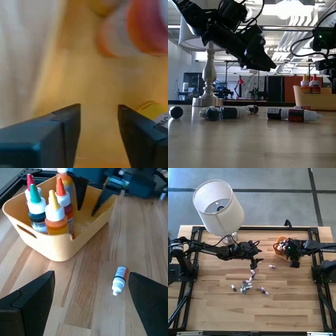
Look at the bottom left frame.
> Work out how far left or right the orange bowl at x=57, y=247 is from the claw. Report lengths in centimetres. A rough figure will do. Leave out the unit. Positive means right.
-5
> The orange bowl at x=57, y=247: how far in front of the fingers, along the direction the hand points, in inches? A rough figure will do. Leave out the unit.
5
